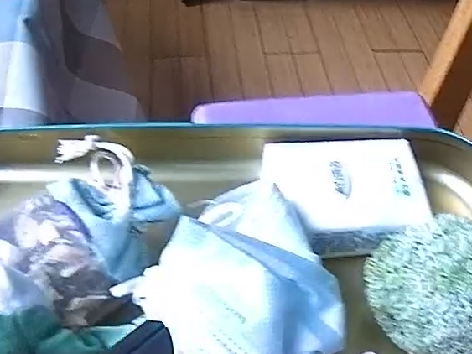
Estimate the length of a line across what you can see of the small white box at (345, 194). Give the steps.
Physical size ≈ 5.4 cm
Endpoints: (344, 141), (348, 255)
Apparent size = √((348 − 344)² + (255 − 141)²) = 114 px
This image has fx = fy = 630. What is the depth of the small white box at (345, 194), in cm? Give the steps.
Depth = focal length × physical size / apparent size = 630 × 5.4 / 114 = 29.8 cm
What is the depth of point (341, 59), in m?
1.001
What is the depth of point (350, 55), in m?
1.012
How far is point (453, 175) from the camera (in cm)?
32.1
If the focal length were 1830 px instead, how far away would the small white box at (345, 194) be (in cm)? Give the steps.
Depth = focal length × physical size / apparent size = 1830 × 5.4 / 114 = 86.7 cm
